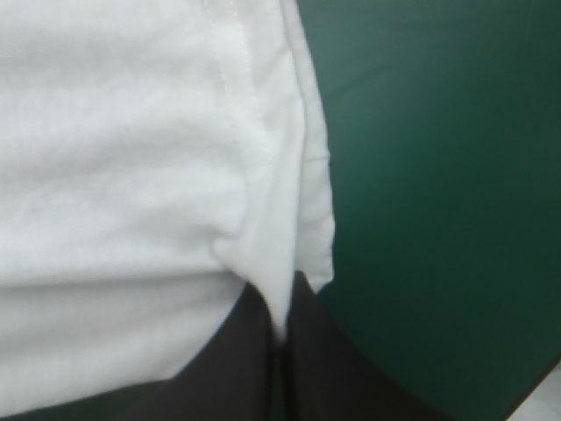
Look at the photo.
What distance is the hem at pixel (x=280, y=290) from the camera at in cm? -> about 10.2 cm
Depth check: which is nearer the camera, the point at (x=115, y=289) or the point at (x=450, y=393)? -> the point at (x=115, y=289)
Okay, how far behind the point at (x=128, y=201) does the point at (x=504, y=376) sit in cm? -> about 3.0 cm
Next: the point at (x=15, y=29) or the point at (x=325, y=130), which is closer to the camera? -> the point at (x=15, y=29)
How far is the point at (x=531, y=160) from me, looking through this camera in cm? -> about 11.9 cm
Can you estimate how far the hem at pixel (x=280, y=290) is from the point at (x=450, y=393) in cm? -> about 6.8 cm
